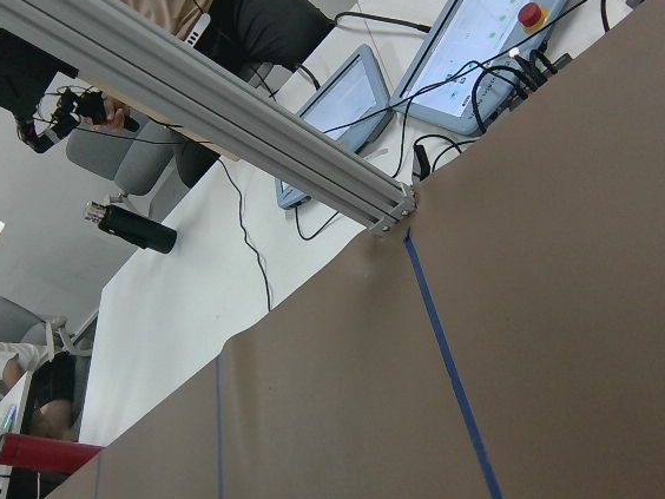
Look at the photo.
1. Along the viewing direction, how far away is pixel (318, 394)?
66.4 centimetres
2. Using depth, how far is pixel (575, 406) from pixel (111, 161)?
252.5 centimetres
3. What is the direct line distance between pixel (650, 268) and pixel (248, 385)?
54.3 centimetres
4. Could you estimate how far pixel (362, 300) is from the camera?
66.5 centimetres
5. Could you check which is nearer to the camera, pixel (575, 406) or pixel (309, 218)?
pixel (575, 406)
